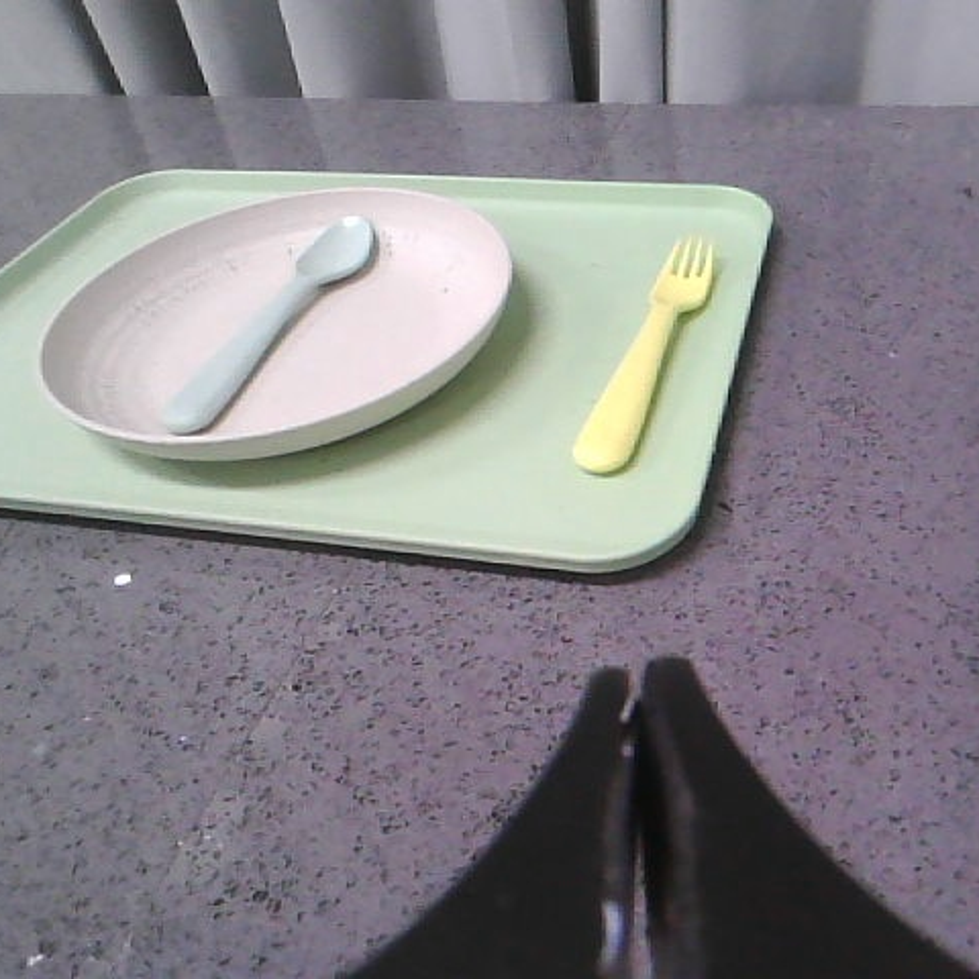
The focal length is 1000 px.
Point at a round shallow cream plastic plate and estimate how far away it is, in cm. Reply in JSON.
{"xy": [388, 335], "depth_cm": 45.3}
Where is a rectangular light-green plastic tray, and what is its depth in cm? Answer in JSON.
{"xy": [470, 478], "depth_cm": 37.7}
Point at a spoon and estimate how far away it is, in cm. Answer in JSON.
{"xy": [339, 253], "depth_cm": 49.4}
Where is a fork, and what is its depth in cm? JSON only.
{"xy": [614, 423], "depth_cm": 38.3}
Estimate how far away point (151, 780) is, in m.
0.293
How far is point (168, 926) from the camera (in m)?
0.259
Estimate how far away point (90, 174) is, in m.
0.627
